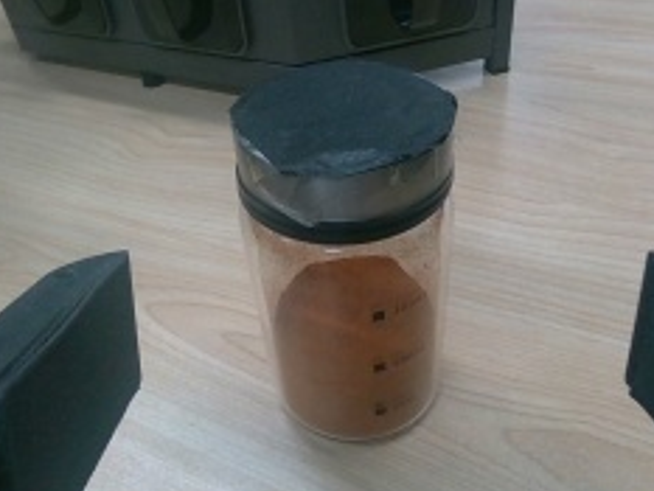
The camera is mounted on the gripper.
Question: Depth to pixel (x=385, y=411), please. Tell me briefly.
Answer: Looks like 20.3 cm.

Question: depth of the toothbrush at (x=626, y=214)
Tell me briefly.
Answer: I don't see a toothbrush.

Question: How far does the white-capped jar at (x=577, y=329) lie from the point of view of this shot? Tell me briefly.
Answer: There isn't a white-capped jar in this view.

